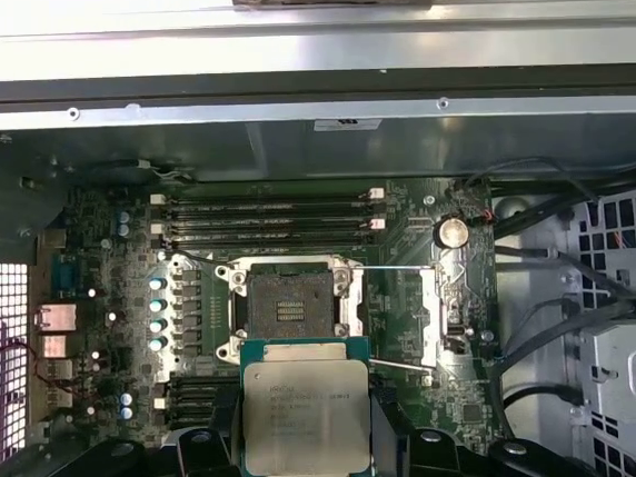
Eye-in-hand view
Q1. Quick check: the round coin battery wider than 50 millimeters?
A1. no

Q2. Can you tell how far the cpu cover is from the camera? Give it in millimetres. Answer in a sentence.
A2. The cpu cover is at a depth of 303 millimeters.

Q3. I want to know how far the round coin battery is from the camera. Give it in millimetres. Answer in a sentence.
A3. In camera coordinates, the round coin battery has a depth of 302 millimeters.

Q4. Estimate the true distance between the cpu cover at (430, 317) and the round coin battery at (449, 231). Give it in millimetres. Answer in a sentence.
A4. The segment joining the cpu cover and the round coin battery has a length of 60 millimeters.

